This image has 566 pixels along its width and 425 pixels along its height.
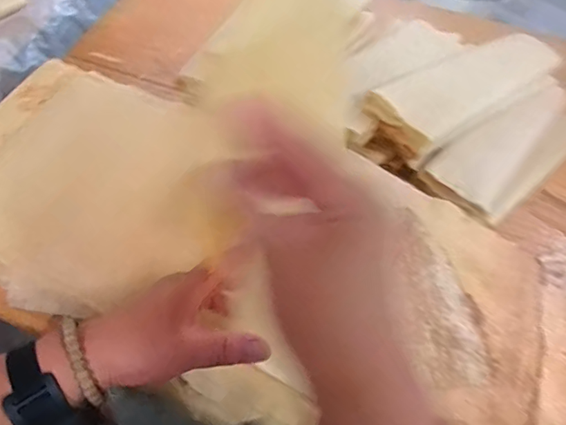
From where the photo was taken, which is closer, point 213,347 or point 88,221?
point 213,347

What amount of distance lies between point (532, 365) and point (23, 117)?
0.64 metres

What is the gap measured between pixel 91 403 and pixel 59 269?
0.21 meters

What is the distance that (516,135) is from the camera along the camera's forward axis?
2.244ft

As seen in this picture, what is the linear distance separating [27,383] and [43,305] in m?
0.18

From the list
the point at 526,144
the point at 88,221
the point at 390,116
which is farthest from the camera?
the point at 526,144

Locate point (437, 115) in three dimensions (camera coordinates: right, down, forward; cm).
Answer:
(17.1, -11.1, 61.0)

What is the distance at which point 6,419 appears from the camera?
275mm

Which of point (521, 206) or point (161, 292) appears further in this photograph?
point (521, 206)

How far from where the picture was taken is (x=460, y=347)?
1.607ft

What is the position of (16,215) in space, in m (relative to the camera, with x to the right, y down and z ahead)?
(-0.296, 0.003, 0.481)

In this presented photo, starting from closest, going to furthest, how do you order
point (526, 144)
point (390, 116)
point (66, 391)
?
point (66, 391), point (390, 116), point (526, 144)

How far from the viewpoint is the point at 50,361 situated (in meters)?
0.29

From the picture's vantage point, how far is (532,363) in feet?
1.67

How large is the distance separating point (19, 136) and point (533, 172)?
0.64m

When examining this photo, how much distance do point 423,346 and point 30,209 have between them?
43.2 cm

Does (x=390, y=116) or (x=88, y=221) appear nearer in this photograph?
(x=88, y=221)

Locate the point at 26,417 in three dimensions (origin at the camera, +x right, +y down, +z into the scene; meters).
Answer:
(-0.170, 0.137, 0.282)

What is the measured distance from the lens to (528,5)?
4.318 feet

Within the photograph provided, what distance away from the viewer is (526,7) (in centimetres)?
131.9

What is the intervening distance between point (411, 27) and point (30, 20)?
606 mm

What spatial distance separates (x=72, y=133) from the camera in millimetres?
543

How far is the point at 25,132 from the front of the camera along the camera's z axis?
0.54m
